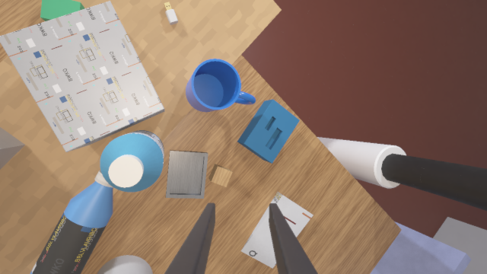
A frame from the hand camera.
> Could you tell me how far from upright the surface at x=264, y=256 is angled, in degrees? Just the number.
80
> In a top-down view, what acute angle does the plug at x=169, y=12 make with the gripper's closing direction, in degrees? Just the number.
68
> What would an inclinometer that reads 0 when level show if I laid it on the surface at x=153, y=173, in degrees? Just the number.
59
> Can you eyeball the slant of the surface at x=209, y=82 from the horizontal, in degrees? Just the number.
0
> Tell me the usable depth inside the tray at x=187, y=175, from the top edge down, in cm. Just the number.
0.8
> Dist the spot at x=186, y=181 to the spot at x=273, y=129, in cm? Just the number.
16.8
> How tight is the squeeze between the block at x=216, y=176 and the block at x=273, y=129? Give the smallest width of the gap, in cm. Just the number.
4.8
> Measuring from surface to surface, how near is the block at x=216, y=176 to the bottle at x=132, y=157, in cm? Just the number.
8.3
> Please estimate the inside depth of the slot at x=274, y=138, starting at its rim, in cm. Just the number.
1.1
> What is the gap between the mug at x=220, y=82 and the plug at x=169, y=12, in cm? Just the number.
8.4
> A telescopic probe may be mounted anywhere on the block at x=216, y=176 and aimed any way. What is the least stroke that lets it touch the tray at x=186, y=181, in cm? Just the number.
0.7
